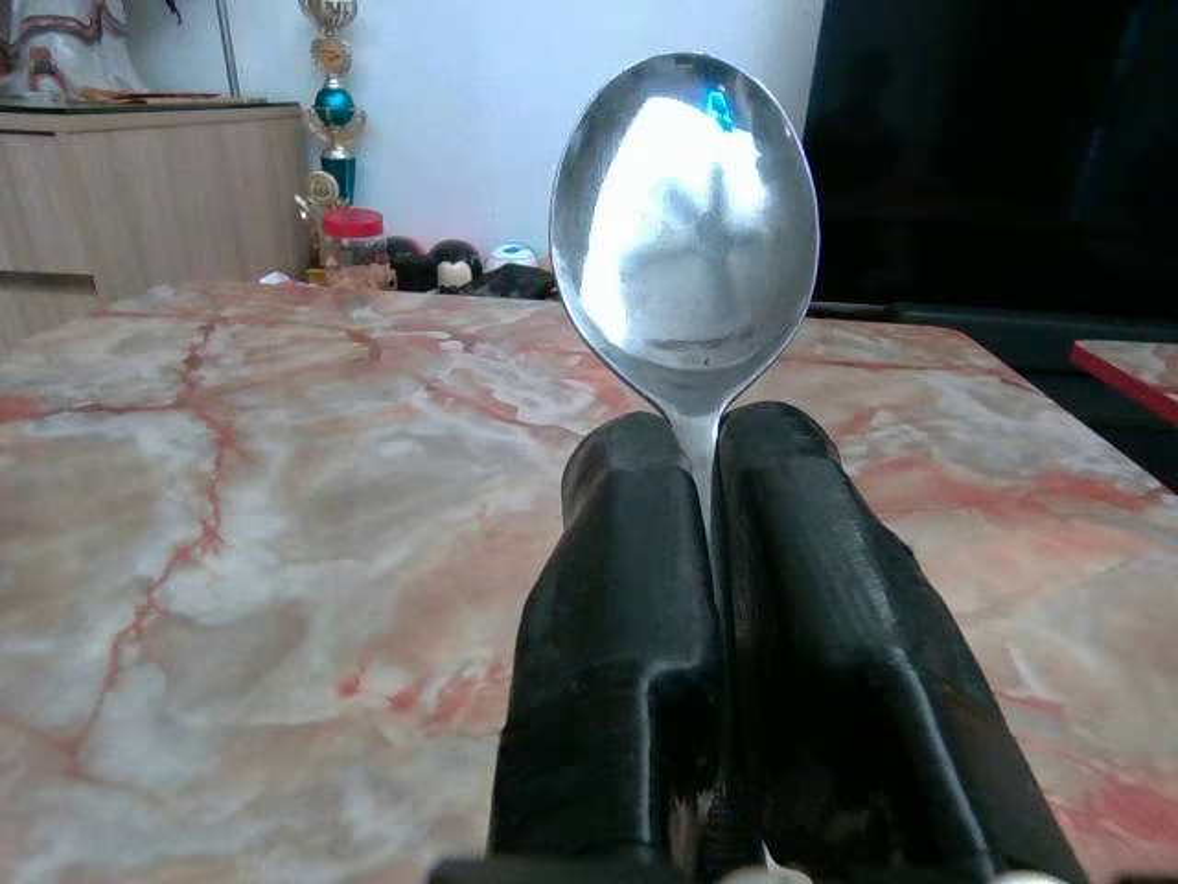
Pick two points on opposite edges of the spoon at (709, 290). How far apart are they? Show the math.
Actual size ~ 4.0 cm
Edges: (551, 220), (796, 330)
Size in pixels = sqrt((796 - 551)**2 + (330 - 220)**2) = 269 px
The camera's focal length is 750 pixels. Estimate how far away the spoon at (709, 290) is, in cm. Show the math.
Depth = focal length * actual size / size in pixels = 750 * 4.0 / 269 = 11.2 cm
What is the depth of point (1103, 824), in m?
0.247
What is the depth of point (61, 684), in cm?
27.8
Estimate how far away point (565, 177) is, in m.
0.112
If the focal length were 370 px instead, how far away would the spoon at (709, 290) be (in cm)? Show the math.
Depth = focal length * actual size / size in pixels = 370 * 4.0 / 269 = 5.5 cm
